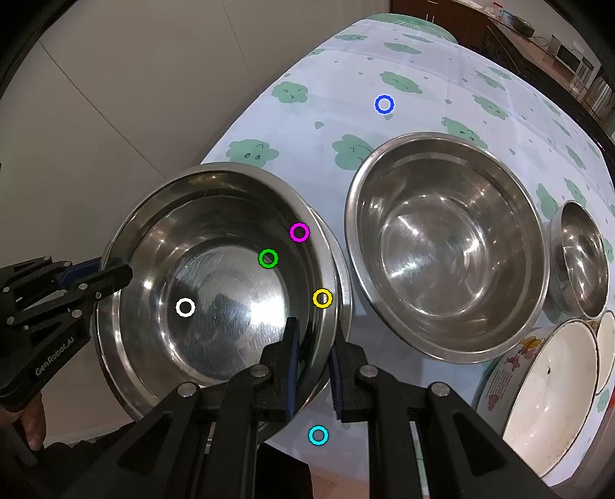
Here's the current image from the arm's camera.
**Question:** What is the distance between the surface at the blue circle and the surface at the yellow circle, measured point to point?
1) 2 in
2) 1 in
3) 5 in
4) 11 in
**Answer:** 4

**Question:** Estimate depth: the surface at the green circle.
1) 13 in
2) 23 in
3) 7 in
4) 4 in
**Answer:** 3

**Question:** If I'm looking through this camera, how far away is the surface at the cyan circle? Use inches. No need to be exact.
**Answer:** 6 in

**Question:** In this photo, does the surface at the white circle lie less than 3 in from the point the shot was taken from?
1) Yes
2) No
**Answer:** 2

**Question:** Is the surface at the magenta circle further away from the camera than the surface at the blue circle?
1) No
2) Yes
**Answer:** 1

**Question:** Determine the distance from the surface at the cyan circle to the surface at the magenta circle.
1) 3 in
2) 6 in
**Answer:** 2

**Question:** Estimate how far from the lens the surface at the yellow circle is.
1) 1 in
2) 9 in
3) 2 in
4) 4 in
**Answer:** 4

